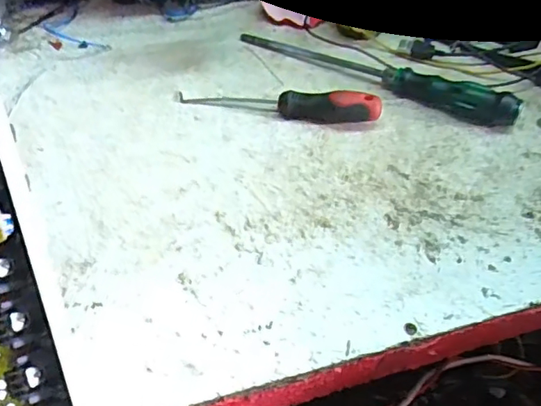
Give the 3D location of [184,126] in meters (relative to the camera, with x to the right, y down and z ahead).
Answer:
(-0.067, -0.060, 0.429)

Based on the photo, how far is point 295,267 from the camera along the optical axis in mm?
350

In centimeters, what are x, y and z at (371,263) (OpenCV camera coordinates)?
(6.4, 3.8, 34.9)

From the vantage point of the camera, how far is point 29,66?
48.0 centimetres

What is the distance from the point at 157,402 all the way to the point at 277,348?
72mm

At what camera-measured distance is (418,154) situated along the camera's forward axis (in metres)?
0.410

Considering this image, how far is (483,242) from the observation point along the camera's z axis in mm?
360

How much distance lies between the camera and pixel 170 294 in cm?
33.9

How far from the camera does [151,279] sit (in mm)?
345

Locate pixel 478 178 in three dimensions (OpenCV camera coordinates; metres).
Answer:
(0.149, -0.018, 0.395)

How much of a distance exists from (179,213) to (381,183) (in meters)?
0.144

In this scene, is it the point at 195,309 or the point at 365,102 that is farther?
the point at 365,102

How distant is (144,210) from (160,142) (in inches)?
2.56

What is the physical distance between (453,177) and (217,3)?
291mm

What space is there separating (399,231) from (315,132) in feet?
0.351

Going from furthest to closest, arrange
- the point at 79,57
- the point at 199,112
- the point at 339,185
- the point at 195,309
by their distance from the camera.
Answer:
the point at 79,57 > the point at 199,112 > the point at 339,185 > the point at 195,309

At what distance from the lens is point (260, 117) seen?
1.432 feet

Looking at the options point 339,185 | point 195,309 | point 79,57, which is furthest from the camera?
point 79,57

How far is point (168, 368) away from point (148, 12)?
14.05 inches

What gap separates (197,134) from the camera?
0.423m

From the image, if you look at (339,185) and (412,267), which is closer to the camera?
(412,267)

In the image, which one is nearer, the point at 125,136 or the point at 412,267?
the point at 412,267

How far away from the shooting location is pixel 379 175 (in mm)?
397
